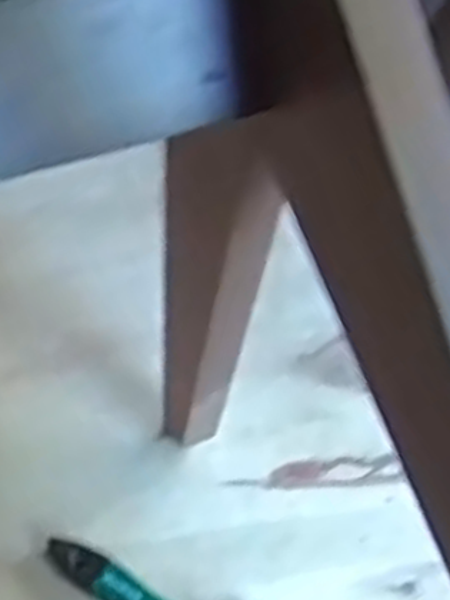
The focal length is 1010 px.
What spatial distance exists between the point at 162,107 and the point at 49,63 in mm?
60

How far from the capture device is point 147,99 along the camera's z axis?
466 millimetres

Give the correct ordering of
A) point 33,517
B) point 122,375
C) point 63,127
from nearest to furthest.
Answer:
point 63,127, point 33,517, point 122,375

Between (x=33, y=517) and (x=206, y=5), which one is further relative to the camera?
(x=33, y=517)

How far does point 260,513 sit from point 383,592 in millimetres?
105

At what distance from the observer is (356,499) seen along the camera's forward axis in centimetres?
78.6

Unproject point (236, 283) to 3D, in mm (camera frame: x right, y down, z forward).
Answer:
(7, -10, 629)

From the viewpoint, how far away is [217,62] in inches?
18.86

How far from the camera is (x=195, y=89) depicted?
47.6 centimetres

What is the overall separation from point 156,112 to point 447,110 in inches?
5.19

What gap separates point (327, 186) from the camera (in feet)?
1.53

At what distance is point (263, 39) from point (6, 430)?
41.7cm

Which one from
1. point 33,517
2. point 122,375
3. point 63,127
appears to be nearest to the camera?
point 63,127

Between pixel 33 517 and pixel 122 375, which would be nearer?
pixel 33 517

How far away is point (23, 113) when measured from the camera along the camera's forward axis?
1.426 ft

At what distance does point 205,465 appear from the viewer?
0.80 metres

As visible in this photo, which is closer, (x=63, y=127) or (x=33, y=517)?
(x=63, y=127)

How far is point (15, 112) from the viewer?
433 mm

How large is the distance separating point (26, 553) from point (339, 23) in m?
0.47

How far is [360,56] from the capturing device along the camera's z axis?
0.41 m

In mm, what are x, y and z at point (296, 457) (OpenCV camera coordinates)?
(57, 126, 812)

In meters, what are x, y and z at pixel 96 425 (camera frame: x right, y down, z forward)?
(-0.102, 0.099, 0.795)

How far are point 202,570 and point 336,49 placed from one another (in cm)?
43.8
